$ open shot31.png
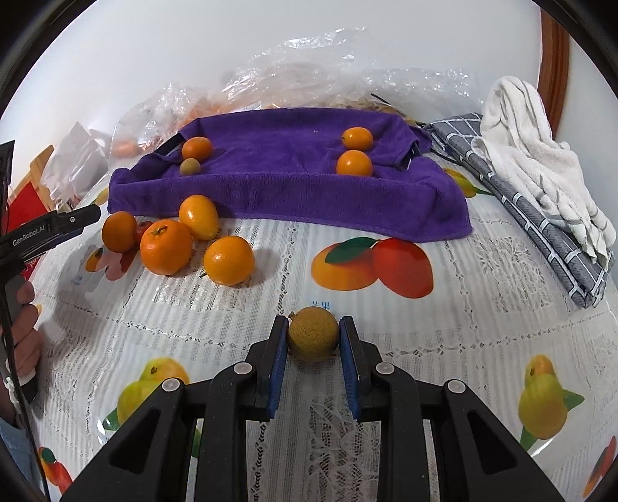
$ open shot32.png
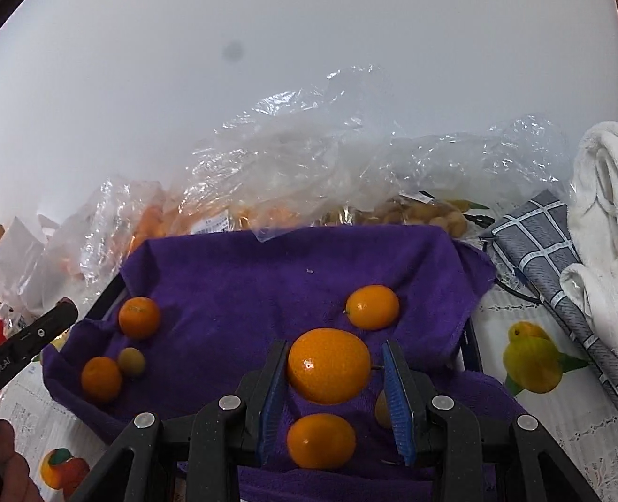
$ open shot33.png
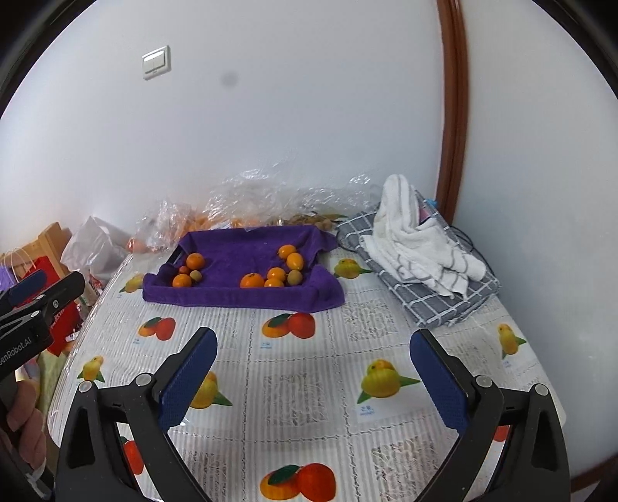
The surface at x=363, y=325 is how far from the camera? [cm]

35.6

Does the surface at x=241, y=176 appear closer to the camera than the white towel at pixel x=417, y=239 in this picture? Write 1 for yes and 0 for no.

0

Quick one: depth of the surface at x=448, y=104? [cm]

46.9

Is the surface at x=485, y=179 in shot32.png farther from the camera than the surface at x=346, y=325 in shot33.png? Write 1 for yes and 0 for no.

0

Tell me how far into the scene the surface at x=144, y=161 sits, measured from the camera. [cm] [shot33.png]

51.3

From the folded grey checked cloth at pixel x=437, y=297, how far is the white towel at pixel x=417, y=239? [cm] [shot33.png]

10.5

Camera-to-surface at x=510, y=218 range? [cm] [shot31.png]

18.8

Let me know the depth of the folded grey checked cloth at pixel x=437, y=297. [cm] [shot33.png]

35.8

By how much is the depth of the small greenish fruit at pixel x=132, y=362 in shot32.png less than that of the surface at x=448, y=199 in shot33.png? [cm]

43.4

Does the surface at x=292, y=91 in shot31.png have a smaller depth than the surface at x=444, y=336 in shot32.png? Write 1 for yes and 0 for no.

0

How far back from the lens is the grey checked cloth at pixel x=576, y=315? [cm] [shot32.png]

13.3

